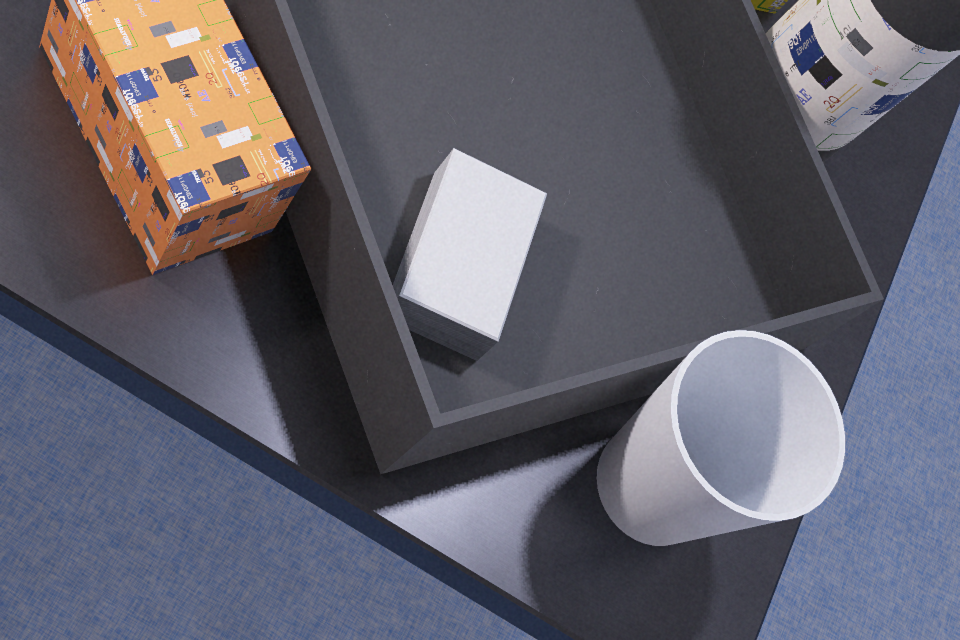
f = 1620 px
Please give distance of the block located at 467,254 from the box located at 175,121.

around 159 millimeters

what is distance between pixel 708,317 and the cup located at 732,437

around 85 millimeters

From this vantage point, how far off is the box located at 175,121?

around 714 millimeters

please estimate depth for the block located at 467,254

around 790 millimeters

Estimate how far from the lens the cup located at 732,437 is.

around 806 millimeters

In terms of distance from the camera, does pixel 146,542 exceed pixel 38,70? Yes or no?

yes

